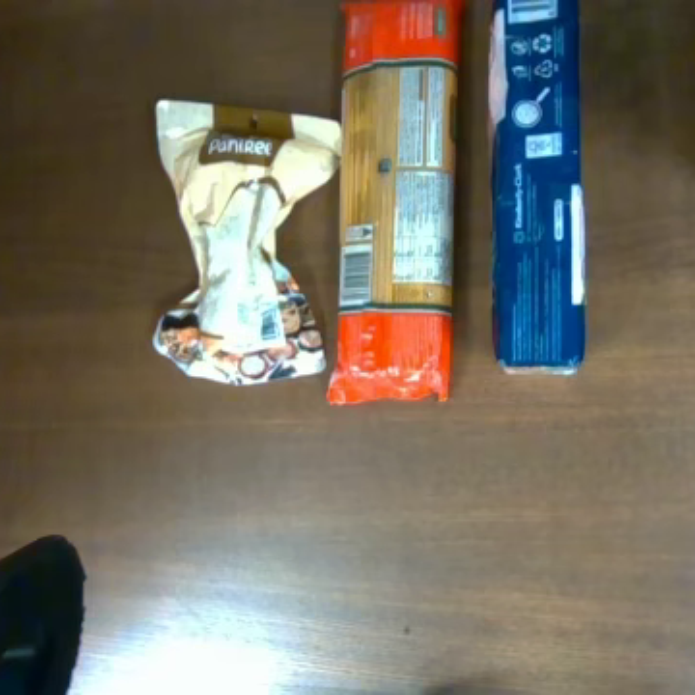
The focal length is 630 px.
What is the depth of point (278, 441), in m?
0.486
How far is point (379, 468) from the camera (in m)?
0.466
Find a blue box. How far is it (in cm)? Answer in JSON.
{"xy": [535, 49], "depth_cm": 39.2}
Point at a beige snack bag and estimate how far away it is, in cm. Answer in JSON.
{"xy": [250, 157], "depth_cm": 47.6}
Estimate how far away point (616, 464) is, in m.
0.430
